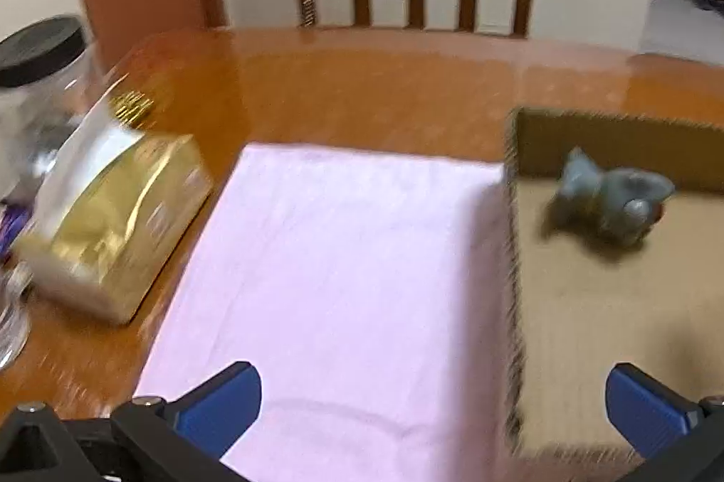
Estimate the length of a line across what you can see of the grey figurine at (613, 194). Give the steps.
Actual span: about 4.7 cm
Opposite edges: (600, 236), (623, 167)
Span in the image = sqrt((623 - 600)^2 + (236 - 167)^2) = 73 px
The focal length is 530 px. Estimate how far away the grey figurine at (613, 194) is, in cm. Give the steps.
Distance from the camera = focal length * actual span / span in the image = 530 * 4.7 / 73 = 34.1 cm
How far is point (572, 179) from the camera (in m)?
0.328
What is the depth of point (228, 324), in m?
0.307
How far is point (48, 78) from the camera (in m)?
0.296
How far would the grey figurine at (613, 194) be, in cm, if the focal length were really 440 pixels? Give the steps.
Distance from the camera = focal length * actual span / span in the image = 440 * 4.7 / 73 = 28.3 cm
